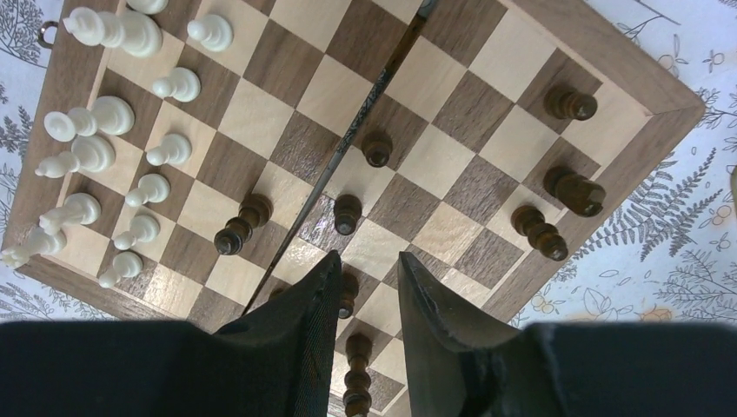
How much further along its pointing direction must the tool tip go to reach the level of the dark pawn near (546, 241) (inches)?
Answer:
0.8 in.
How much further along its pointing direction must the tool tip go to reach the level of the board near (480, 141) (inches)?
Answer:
2.8 in.
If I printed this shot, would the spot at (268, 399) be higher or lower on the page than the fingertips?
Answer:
Lower.
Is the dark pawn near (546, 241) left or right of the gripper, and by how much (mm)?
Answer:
83 mm to the right.
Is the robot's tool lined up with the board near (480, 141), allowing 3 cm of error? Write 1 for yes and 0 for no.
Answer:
0
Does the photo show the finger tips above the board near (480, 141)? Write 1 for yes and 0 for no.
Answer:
0.
